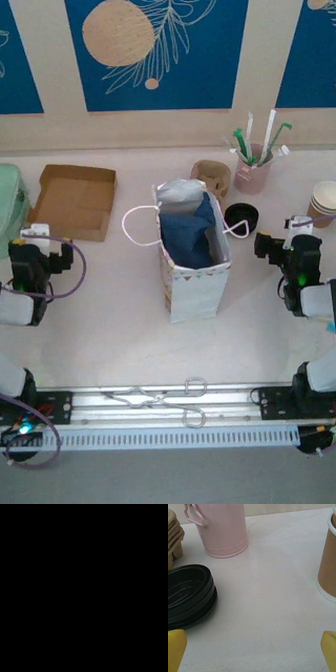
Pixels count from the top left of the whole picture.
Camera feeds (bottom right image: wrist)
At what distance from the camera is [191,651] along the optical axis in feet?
0.511

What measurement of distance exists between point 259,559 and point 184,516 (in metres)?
0.302

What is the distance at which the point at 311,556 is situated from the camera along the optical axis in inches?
9.61

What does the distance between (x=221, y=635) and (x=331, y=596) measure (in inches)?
5.83

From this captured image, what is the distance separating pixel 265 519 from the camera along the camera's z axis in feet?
1.151

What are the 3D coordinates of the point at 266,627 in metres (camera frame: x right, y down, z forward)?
(0.017, 0.048, 0.167)

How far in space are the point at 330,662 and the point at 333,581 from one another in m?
0.104

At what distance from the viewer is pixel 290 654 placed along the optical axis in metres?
0.145

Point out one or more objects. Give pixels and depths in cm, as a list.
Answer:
- pink cup [223, 530]: 22.0 cm

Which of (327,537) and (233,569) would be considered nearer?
(327,537)

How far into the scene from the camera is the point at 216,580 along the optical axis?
0.739ft

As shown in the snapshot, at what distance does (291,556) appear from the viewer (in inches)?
9.79

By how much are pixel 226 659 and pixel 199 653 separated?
31 millimetres

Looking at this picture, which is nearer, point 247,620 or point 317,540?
point 247,620

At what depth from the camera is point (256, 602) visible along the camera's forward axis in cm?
19.2

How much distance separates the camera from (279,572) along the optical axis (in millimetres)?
225

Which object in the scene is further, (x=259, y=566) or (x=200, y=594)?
(x=259, y=566)

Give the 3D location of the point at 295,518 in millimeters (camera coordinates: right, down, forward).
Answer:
(111, -176, 344)
